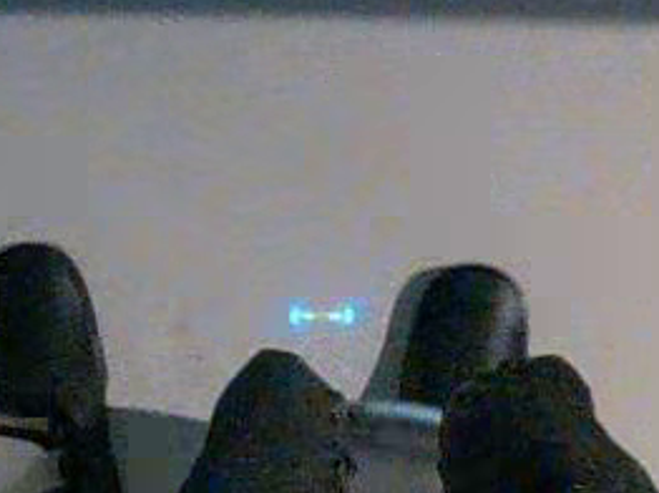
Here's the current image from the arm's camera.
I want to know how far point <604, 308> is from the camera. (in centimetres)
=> 56.4 centimetres
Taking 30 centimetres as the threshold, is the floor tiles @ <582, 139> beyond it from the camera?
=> Yes
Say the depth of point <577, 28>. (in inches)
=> 22.8 inches
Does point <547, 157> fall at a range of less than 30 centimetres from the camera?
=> No
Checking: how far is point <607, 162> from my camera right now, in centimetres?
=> 57.4 centimetres
